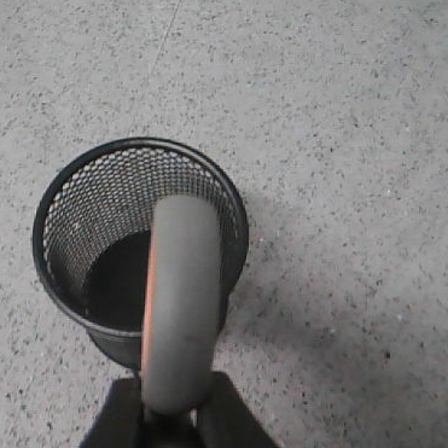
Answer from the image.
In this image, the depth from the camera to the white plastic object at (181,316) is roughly 87 mm.
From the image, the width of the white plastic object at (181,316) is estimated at 11 mm.
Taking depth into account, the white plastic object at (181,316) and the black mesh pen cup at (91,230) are 223 mm apart.
